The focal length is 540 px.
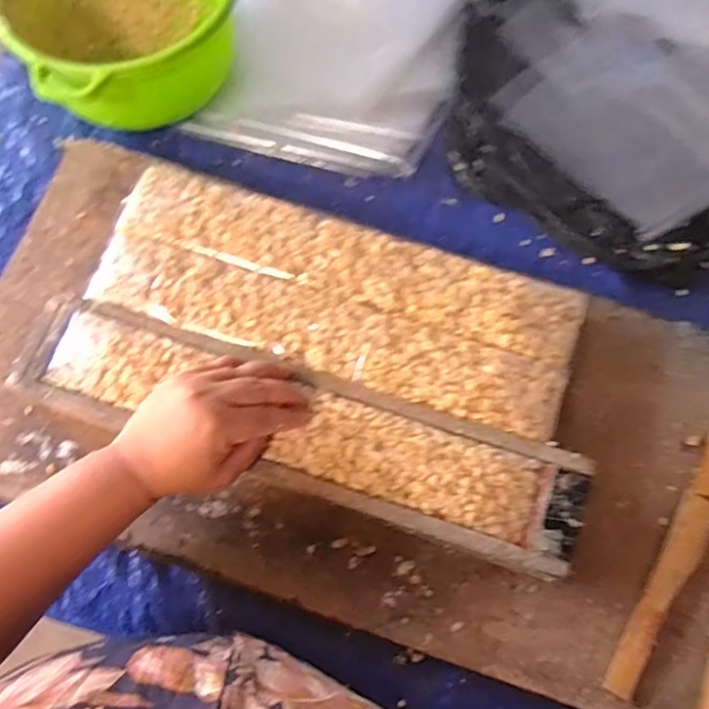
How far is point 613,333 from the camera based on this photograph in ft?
1.558

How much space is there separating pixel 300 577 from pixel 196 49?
452 millimetres

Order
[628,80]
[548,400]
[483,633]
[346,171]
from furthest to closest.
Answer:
[628,80] → [346,171] → [548,400] → [483,633]

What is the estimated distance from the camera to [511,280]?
451 mm

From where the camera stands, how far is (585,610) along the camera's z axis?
0.388m

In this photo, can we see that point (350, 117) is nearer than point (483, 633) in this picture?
No

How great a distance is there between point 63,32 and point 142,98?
0.508ft

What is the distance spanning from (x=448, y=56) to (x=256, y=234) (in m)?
0.284

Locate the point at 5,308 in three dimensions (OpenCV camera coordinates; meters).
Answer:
(-0.297, -0.037, 0.451)

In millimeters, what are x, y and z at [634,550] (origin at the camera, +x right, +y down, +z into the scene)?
(209, 149, 409)

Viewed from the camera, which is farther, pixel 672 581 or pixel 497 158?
pixel 497 158

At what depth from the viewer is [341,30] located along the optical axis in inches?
22.91

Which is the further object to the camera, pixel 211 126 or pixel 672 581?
pixel 211 126

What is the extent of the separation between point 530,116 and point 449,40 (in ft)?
0.373

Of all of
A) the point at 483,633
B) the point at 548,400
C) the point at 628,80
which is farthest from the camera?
the point at 628,80

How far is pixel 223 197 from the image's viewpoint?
0.458 meters

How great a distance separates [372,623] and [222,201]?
0.349 metres

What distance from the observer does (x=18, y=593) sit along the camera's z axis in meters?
0.289

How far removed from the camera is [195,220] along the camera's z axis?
17.67 inches

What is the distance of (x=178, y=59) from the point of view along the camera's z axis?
1.625ft

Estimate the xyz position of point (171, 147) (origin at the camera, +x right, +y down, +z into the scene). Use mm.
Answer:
(-178, -195, 545)

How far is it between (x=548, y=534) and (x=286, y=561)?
188 mm

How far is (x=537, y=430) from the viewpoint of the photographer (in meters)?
0.403
